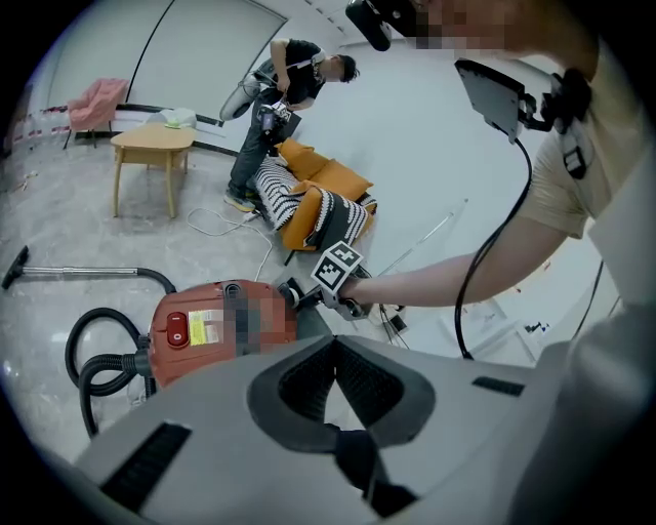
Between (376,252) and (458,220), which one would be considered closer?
(458,220)

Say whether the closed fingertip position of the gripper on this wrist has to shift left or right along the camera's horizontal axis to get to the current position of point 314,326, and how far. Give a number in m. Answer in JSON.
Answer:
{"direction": "left", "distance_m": 0.052}

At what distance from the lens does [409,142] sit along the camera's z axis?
105.1cm

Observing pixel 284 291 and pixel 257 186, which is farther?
pixel 257 186

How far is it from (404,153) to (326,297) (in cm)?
142.1

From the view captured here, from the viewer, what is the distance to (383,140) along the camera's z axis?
1.20 meters

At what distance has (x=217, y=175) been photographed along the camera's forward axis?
4.636 feet

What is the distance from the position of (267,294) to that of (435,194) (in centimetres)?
126.7

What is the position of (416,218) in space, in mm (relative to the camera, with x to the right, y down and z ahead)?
(660, -330, 1087)

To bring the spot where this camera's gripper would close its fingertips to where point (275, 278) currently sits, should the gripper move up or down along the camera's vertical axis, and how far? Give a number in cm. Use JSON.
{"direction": "down", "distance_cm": 5.0}

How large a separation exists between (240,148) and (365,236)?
2.69 m

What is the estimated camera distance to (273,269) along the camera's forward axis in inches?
38.20

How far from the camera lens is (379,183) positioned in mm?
1270

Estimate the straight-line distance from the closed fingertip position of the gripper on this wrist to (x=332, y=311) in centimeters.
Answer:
92.9

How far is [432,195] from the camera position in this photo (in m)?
0.99

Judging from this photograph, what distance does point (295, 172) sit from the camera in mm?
1467

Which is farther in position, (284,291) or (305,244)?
(305,244)

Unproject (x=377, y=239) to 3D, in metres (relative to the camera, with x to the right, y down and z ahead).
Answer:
(0.408, -0.195, 1.314)

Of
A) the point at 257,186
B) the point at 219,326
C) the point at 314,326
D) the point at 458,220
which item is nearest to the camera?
the point at 219,326

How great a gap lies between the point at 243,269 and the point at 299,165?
1242mm

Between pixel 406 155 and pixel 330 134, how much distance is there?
1086 millimetres

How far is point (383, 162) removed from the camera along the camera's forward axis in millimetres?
1227

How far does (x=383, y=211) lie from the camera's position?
126.3 cm

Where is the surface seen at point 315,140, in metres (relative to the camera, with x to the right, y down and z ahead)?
(-0.215, -1.658, 1.811)

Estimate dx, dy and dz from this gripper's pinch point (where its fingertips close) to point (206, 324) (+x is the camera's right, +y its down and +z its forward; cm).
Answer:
(-21.6, 5.2, 9.9)

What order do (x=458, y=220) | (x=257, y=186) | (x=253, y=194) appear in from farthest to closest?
(x=253, y=194)
(x=257, y=186)
(x=458, y=220)

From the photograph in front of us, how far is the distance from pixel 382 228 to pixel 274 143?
3.690 feet
